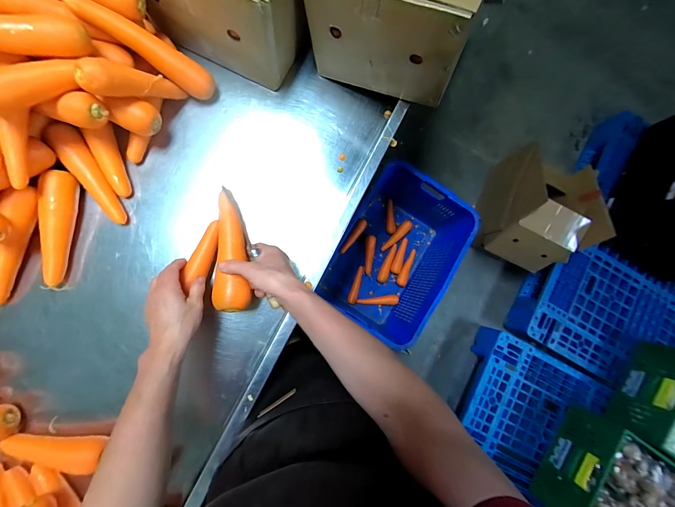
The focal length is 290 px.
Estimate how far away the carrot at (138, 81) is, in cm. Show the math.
Opposite edges: (76, 63), (186, 98)
Actual span ~ 17.5 cm
Span in pixels = sqrt((186 - 76)**2 + (98 - 63)**2) = 115 px
Depth = focal length * actual span / span in pixels = 290 * 17.5 / 115 = 44.1 cm
